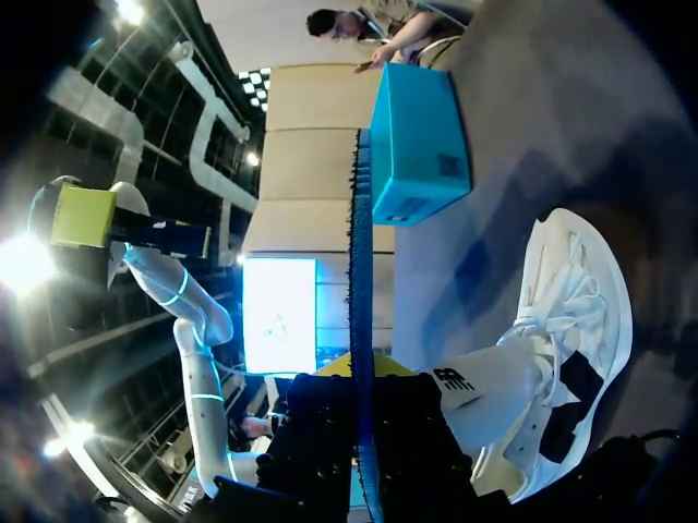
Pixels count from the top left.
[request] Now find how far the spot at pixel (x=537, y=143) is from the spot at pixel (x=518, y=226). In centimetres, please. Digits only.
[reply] 11
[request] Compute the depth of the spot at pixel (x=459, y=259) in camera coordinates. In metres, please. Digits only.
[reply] 0.40
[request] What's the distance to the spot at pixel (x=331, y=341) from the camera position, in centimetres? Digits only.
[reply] 204
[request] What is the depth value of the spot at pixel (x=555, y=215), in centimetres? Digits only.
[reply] 13
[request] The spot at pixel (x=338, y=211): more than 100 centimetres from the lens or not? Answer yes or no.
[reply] yes
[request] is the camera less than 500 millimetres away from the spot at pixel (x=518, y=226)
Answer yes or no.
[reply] yes
